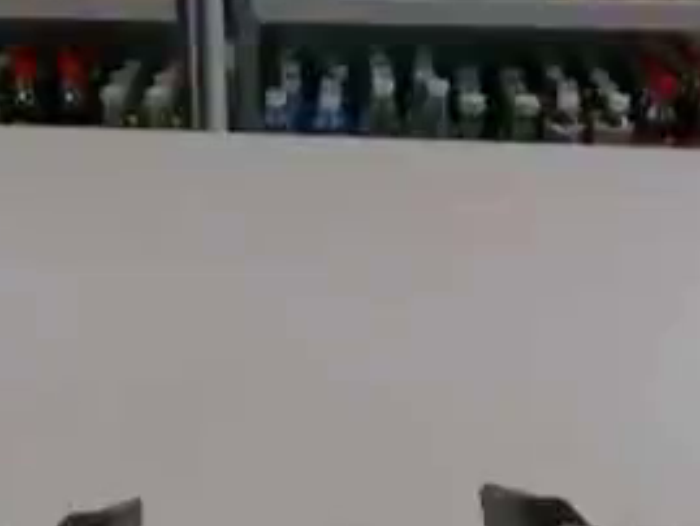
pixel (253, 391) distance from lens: 14.8 inches
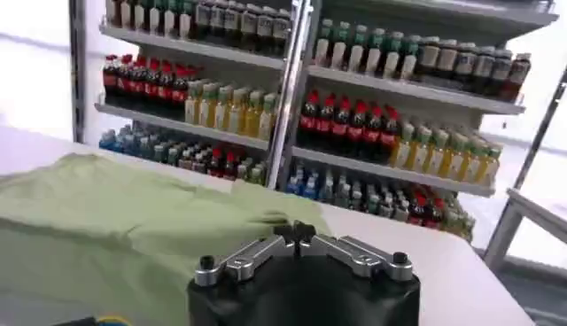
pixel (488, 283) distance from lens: 18.2 inches
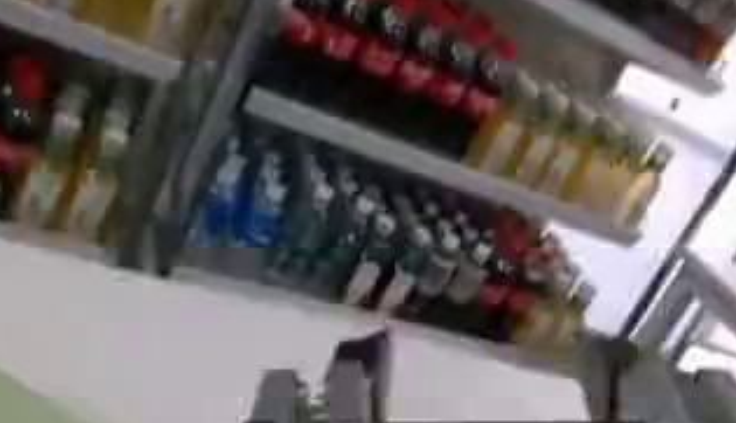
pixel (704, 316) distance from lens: 109.0 inches
